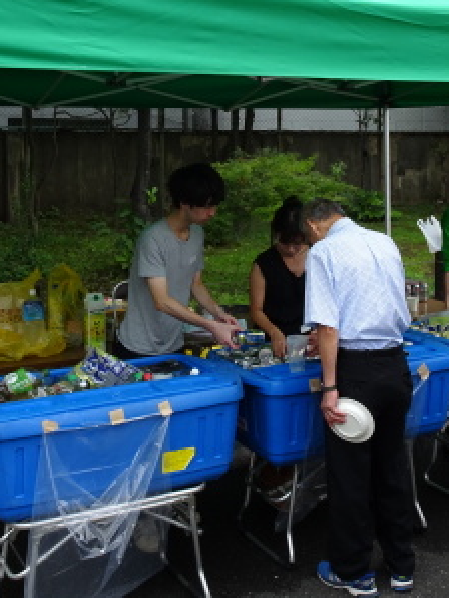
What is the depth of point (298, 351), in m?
3.510
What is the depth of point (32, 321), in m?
4.551
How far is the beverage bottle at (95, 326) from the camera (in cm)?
442.6
